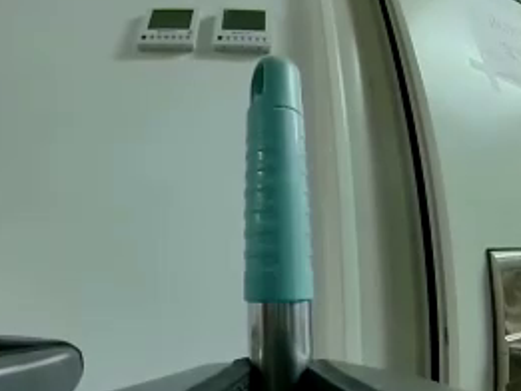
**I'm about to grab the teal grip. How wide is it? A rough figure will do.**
2 centimetres

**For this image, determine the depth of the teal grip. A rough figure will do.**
11 centimetres

